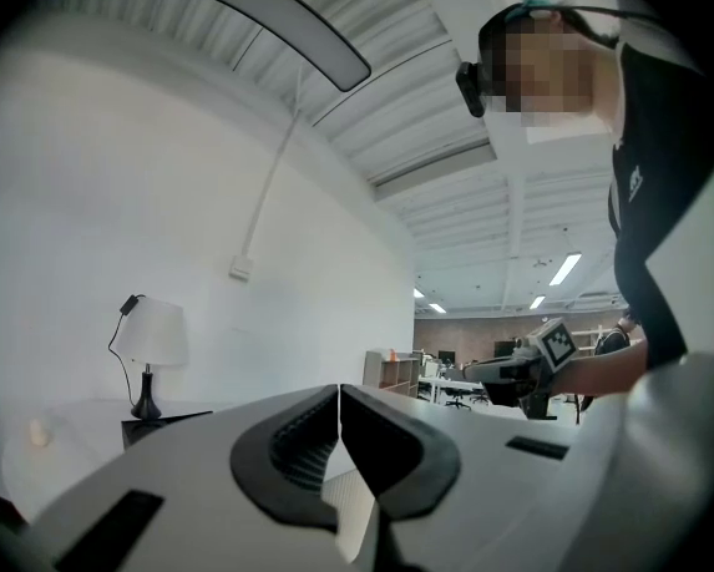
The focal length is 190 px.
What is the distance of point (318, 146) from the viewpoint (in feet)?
4.12

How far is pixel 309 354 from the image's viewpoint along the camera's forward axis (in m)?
0.99

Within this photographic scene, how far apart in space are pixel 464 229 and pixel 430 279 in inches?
70.03

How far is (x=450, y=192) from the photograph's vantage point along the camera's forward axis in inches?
71.62

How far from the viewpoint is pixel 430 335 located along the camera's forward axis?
528.9 centimetres

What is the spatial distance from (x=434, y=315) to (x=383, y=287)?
3.85 m

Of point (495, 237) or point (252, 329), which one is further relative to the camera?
point (495, 237)

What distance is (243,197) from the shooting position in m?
0.78

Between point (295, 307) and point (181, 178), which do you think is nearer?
point (181, 178)

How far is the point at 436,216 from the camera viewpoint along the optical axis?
2.21 metres

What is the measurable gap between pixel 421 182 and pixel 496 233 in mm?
1579

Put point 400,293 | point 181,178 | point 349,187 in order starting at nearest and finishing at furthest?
1. point 181,178
2. point 349,187
3. point 400,293

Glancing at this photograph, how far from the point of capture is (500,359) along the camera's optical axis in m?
0.29

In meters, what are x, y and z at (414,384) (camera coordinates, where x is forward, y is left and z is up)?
(1.759, -0.601, -1.001)

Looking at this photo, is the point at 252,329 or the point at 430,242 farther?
the point at 430,242

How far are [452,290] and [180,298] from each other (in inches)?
194.86

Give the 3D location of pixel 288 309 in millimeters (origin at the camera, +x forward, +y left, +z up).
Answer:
(921, 353, -122)

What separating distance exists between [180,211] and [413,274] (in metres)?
2.37

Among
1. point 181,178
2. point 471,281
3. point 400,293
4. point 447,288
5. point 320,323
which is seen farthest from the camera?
point 447,288

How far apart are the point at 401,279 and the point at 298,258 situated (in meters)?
1.38

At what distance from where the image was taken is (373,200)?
1.81m

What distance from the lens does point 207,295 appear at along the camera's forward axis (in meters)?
0.62

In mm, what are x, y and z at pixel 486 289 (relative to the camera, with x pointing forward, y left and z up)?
(4139, -3151, -72)
